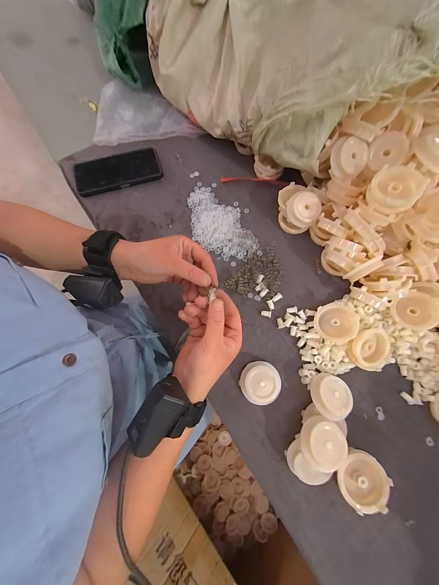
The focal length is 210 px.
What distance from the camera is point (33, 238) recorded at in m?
0.256

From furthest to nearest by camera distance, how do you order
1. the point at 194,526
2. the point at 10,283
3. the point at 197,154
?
the point at 194,526
the point at 197,154
the point at 10,283

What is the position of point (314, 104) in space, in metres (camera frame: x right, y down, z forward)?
(0.120, -0.238, 0.266)

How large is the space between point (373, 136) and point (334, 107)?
71 millimetres

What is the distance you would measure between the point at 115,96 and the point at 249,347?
2.052 feet

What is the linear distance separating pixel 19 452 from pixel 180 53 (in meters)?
0.595

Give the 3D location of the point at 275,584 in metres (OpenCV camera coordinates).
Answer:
(0.175, 0.917, 0.660)

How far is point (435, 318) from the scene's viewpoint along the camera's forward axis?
30.1 cm

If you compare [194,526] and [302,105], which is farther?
[194,526]

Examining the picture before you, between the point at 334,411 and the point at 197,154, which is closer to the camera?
the point at 334,411

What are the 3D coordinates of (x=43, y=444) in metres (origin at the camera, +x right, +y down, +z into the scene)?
(-0.132, 0.114, 0.158)

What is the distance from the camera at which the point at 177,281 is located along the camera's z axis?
0.297 m

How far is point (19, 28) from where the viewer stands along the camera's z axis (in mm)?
581

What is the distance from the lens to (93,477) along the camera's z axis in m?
0.174

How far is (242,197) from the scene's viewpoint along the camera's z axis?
1.339 feet

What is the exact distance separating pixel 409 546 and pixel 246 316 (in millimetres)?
351

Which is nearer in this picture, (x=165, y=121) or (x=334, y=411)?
(x=334, y=411)

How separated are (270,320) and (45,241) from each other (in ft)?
1.073

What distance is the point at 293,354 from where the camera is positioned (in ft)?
1.077

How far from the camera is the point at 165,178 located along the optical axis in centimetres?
42.5

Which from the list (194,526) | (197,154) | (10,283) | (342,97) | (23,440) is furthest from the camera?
(194,526)

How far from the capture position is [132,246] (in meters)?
0.254

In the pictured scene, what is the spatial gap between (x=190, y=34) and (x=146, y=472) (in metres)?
0.652
